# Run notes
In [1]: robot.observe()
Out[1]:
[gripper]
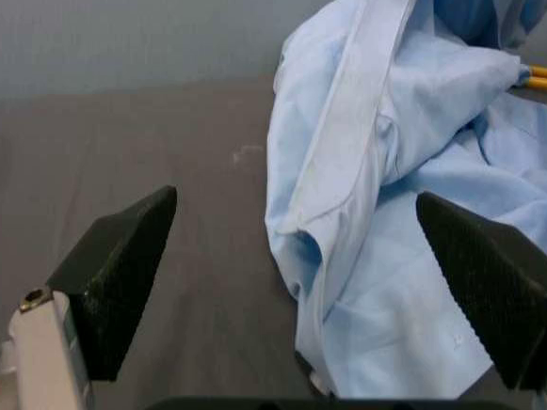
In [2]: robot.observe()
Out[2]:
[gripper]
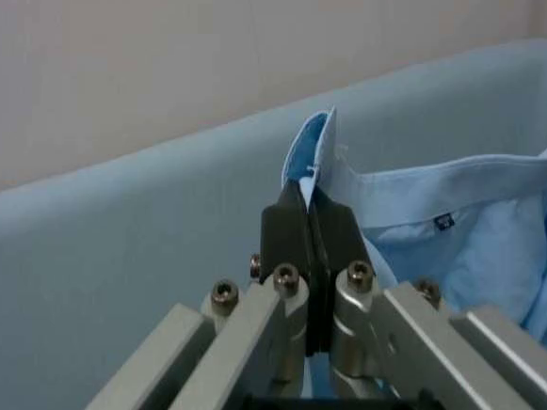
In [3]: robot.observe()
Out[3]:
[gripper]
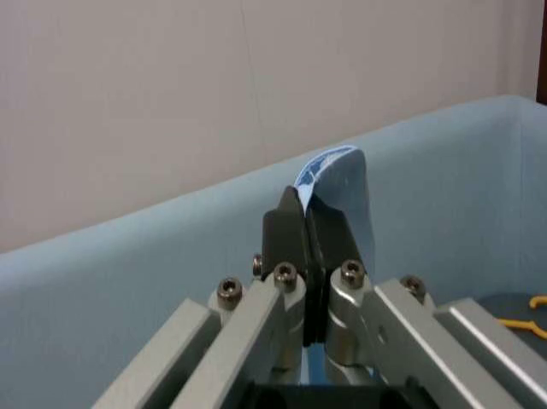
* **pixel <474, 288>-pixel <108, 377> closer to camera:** Pixel <108, 377>.
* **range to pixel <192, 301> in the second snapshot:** 59.3 centimeters.
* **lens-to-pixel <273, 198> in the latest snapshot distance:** 58.9 centimeters.
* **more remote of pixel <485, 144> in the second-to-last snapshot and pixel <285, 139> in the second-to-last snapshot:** Pixel <485, 144> in the second-to-last snapshot.
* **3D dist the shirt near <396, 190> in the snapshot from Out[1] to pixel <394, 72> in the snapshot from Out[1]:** 6.8 centimeters.
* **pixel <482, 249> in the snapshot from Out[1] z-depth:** 9.2 centimeters.
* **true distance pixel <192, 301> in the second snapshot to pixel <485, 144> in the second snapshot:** 68.0 centimeters.
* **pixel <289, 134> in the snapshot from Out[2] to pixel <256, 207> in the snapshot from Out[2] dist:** 12.1 centimeters.
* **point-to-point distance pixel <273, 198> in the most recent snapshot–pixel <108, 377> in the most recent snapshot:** 43.5 centimeters.
